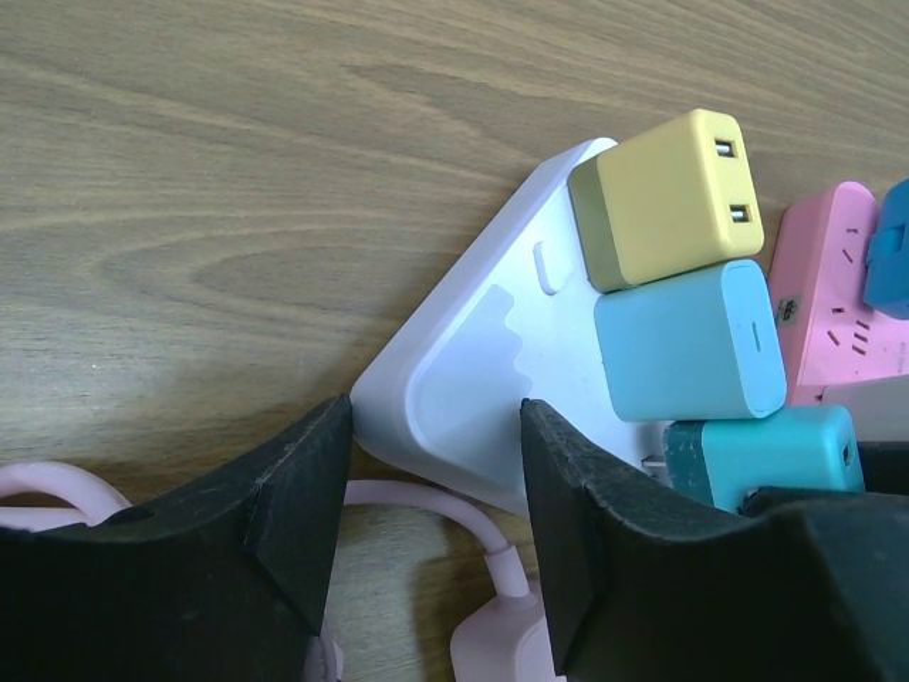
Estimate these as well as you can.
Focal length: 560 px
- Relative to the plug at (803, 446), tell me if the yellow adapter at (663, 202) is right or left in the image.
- left
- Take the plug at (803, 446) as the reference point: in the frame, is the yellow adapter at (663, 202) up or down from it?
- up
